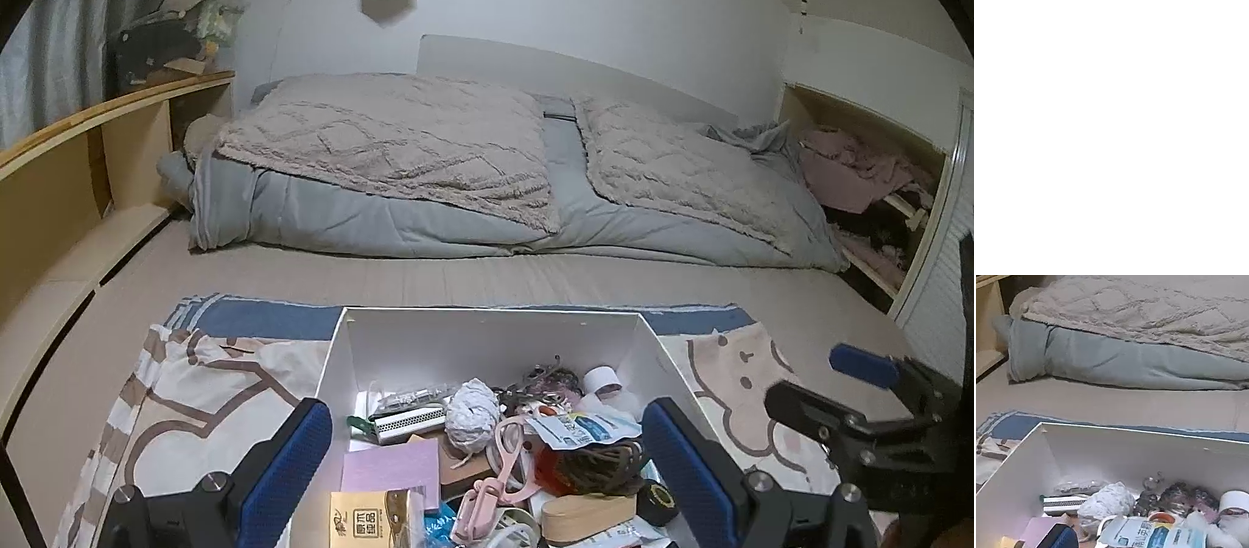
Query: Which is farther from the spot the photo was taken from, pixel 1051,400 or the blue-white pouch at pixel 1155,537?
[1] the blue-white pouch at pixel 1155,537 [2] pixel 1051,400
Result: 2
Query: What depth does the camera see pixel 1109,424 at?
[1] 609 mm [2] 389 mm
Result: 1
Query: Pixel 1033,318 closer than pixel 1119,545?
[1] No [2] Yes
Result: 1
